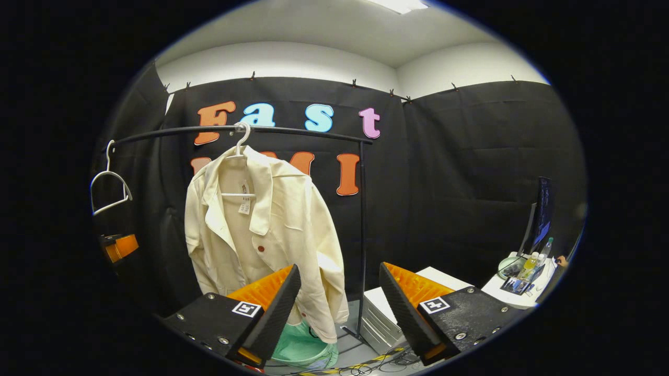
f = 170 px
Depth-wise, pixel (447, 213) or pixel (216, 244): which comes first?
Pixel (216, 244)
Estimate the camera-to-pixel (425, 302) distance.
Roughly 6.3 centimeters
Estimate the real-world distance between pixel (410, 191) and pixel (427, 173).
Roughly 23.2 centimeters
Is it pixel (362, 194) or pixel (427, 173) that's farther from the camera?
Pixel (427, 173)
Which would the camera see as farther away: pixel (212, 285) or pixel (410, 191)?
Pixel (410, 191)
